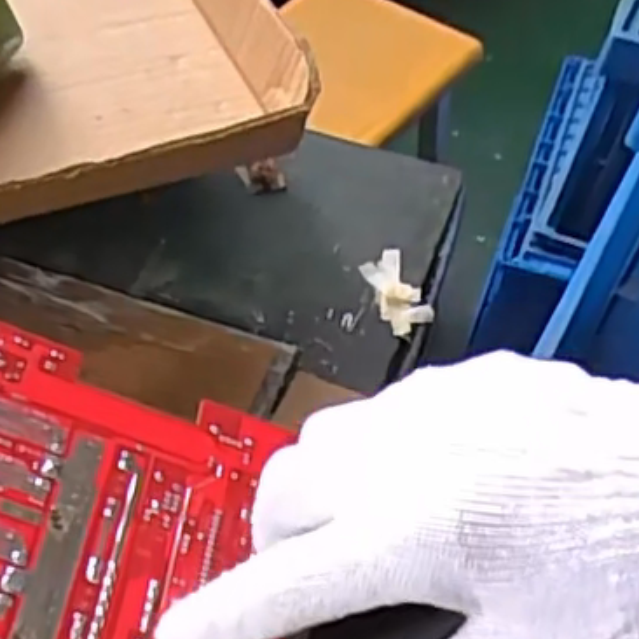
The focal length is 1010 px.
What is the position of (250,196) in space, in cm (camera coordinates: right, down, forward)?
(-3.6, -6.0, 51.7)

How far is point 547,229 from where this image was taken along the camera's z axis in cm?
120.3

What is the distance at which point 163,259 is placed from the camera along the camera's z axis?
1.579ft

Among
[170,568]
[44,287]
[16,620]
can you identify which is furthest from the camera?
[44,287]

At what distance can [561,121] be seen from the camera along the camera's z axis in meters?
1.379

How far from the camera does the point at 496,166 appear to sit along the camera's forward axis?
181.3cm

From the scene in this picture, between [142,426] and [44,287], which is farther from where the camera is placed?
[44,287]

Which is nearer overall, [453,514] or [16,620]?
[453,514]

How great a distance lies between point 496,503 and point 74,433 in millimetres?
155

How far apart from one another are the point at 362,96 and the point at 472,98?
74.1cm

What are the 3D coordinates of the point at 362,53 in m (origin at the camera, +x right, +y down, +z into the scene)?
(0.040, -0.283, 1.174)

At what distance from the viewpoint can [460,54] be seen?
1196mm

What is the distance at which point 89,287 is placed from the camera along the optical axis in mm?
460

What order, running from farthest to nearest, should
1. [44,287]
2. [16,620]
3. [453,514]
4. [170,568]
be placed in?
[44,287], [170,568], [16,620], [453,514]

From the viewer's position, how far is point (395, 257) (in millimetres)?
500

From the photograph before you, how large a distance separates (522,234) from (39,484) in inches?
38.56

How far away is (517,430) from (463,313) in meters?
1.342

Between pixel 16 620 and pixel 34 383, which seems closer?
pixel 16 620

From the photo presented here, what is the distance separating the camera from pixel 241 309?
466 mm

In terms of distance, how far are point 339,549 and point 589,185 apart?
927 mm

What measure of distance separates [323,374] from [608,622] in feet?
0.705

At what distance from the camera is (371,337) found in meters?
0.468

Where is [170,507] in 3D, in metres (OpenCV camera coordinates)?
(-0.050, 0.063, 0.336)
